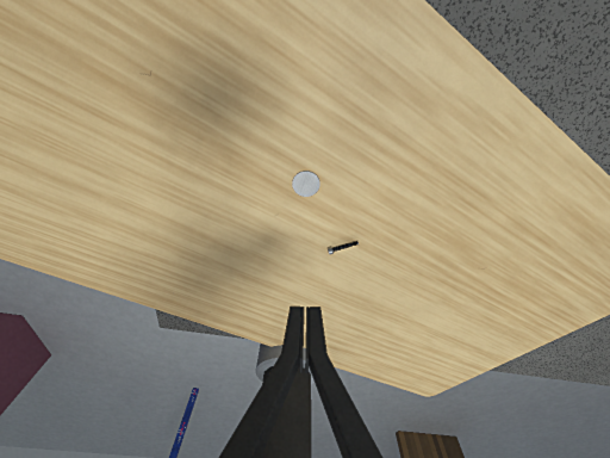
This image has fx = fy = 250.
Prompt: By how much, and which way, is the bolt at (x=342, y=247) off to the side of the gripper? (Unit: m)
Response: right: 0.033 metres

Prompt: Should the end effector go left or right so it's aligned with the point at (x=281, y=93)?
Response: left

Prompt: Operator check: the point at (x=375, y=160) left or right of TCP?
Response: right

Prompt: Relative to the hand, does the point at (x=436, y=218) fall on the left or right?
Response: right

Prompt: Would the hand remain short of the bolt at (x=342, y=247) following a 0.05 metres forward move along its axis? Write 1 for yes and 0 for no.
Response: 1

Prompt: Do you know how far the fingertips are from the coin at (x=305, y=184)? (Unit: m)
Response: 0.106 metres

Prompt: After going 0.075 metres forward, am I still short of the point at (x=281, y=93)? Write 1 for yes and 0 for no.
Response: 1

Prompt: What's the remaining forward stroke to the point at (x=436, y=218)? (Unit: m)
Response: 0.106 metres

